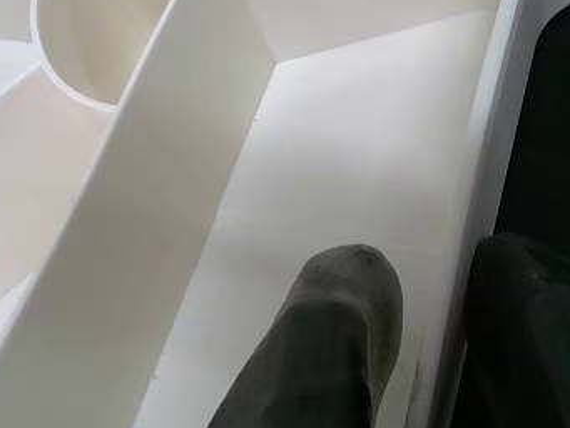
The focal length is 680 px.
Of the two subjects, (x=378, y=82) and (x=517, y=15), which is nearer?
(x=517, y=15)

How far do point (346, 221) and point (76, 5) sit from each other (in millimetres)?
74

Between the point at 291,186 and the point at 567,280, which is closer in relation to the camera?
the point at 567,280

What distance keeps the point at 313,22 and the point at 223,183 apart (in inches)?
1.63

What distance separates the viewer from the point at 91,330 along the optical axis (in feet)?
0.389

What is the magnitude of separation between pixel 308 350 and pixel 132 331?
0.226ft

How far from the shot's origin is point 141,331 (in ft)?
0.426

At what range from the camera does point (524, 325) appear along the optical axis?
6.9cm

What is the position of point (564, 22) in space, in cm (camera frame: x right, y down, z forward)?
(5.7, -3.9, 13.3)

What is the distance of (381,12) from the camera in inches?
5.82

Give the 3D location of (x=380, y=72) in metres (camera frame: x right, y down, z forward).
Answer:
(0.021, -0.031, 0.149)

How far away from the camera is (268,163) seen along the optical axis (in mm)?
150

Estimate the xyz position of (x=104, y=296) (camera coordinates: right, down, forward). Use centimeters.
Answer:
(-3.1, 1.4, 12.1)

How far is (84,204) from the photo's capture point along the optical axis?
116 millimetres

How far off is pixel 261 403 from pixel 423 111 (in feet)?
0.295

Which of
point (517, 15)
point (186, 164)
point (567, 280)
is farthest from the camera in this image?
point (186, 164)

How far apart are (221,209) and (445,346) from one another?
0.251ft

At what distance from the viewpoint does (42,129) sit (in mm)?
141

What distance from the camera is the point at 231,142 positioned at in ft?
0.495

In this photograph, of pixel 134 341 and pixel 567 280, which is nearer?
pixel 567 280

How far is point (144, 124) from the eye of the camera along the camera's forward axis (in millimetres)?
128

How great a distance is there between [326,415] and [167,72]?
8.9 cm

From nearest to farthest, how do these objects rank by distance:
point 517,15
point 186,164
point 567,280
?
1. point 567,280
2. point 517,15
3. point 186,164
